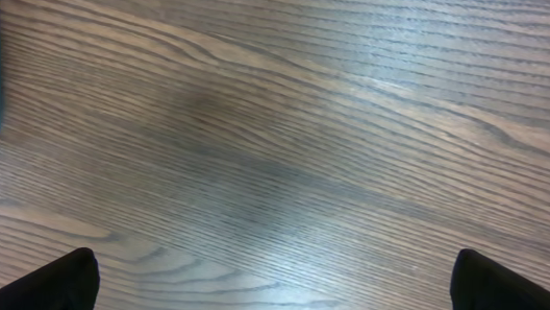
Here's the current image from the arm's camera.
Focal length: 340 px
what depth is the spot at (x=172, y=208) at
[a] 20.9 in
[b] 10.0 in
[b] 10.0 in
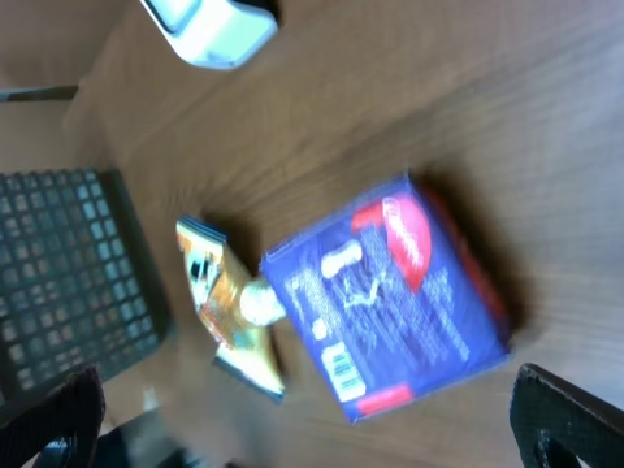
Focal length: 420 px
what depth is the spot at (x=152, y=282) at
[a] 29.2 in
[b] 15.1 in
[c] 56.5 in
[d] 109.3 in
[a] 29.2 in
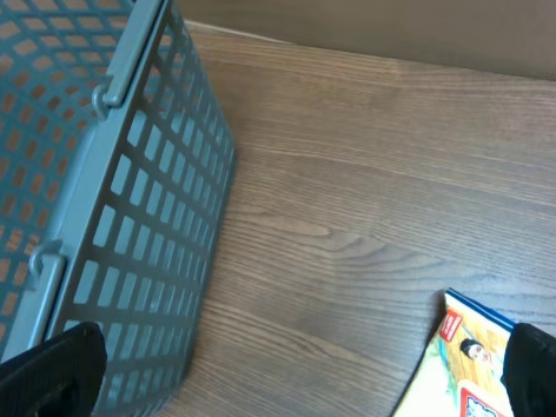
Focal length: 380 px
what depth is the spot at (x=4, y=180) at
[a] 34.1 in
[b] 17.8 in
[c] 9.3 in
[b] 17.8 in
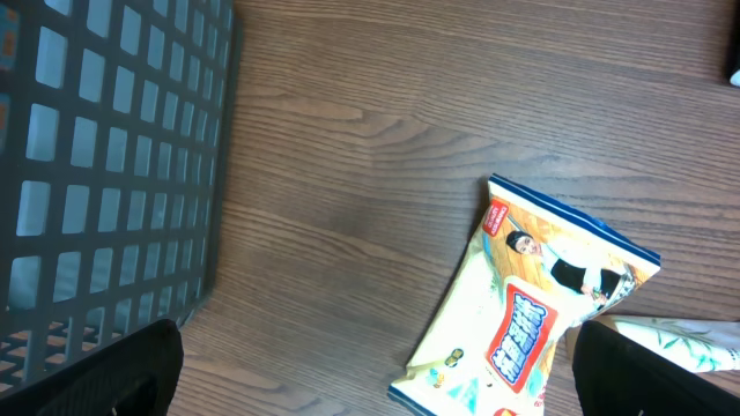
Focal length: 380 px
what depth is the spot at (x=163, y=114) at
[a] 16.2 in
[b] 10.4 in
[b] 10.4 in
